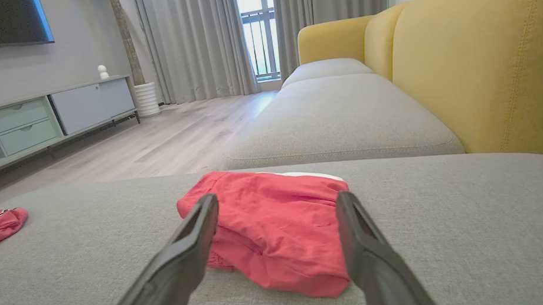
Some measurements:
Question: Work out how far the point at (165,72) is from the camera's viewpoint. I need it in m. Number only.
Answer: 4.08

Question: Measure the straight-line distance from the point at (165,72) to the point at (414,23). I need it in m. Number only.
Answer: 3.61

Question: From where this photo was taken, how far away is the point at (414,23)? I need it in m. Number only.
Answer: 1.12

